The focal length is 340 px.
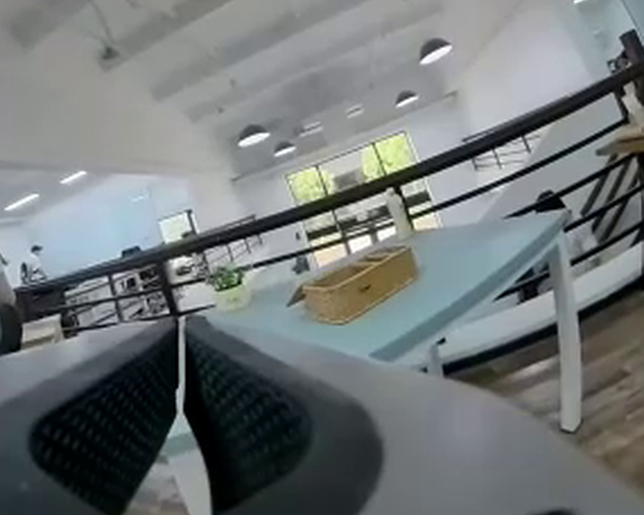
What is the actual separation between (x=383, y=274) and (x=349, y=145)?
18.563 feet

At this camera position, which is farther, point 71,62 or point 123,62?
point 123,62

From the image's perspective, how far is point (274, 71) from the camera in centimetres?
519.5

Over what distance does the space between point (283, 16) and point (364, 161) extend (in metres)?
2.947

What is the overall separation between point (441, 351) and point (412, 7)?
539.1cm

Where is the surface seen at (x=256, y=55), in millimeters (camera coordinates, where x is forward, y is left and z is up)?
(4486, 812, 2978)

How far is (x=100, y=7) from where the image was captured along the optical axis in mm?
2275

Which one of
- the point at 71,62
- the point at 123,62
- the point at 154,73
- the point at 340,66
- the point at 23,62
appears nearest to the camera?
the point at 23,62

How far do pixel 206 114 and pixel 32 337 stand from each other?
5.086 m

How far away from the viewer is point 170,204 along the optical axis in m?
4.931

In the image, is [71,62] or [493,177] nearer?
[71,62]

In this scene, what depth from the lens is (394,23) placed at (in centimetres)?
515.6

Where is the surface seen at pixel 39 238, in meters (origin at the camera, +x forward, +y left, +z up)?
(4.376, 4.495, 0.038)

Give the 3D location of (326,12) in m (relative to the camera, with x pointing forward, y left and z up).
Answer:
(4.105, -0.303, 3.306)

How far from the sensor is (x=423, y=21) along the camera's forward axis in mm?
5266

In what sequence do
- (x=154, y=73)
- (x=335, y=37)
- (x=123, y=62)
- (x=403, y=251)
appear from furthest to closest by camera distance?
(x=335, y=37)
(x=154, y=73)
(x=123, y=62)
(x=403, y=251)

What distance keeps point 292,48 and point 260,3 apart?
1281mm

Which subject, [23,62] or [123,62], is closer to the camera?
[23,62]

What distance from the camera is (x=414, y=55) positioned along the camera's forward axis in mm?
6037

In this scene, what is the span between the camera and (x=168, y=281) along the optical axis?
6.278 ft

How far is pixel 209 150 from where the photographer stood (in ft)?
18.713

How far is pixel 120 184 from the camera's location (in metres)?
4.742

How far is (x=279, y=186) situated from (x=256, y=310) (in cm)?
518.1
